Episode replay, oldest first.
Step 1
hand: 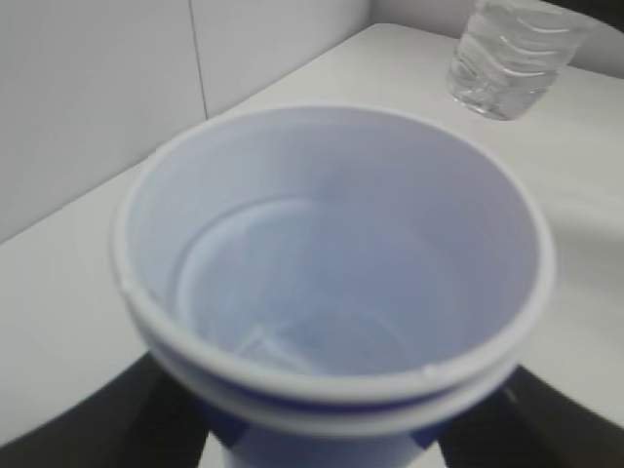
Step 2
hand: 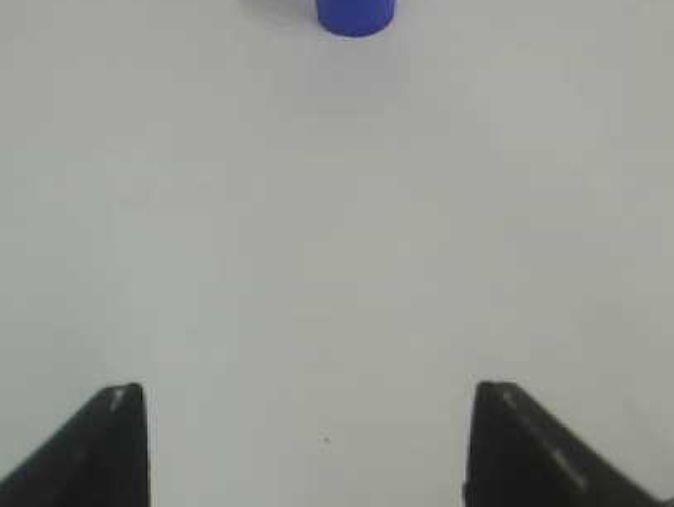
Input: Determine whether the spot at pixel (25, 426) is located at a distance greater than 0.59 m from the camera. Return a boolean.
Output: false
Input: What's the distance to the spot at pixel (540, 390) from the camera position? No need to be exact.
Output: Relative to the camera, the spot at pixel (540, 390) sits at a depth of 0.37 m.
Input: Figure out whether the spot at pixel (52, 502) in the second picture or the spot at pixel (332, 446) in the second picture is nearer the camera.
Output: In the comparison between the spot at pixel (332, 446) in the second picture and the spot at pixel (52, 502) in the second picture, the closer to the camera is the spot at pixel (52, 502) in the second picture.
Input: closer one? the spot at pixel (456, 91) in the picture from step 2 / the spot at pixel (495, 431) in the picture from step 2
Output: Weighing the spot at pixel (456, 91) in the picture from step 2 against the spot at pixel (495, 431) in the picture from step 2 for camera distance, the nearer is the spot at pixel (495, 431) in the picture from step 2.
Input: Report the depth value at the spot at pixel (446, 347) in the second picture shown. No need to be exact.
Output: The photo places the spot at pixel (446, 347) in the second picture shown at a depth of 0.38 m.
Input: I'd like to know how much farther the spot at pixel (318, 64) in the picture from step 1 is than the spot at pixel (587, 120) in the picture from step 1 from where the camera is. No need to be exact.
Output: The camera's distance to the spot at pixel (318, 64) in the picture from step 1 is greater than its distance to the spot at pixel (587, 120) in the picture from step 1 by 0.09 m.
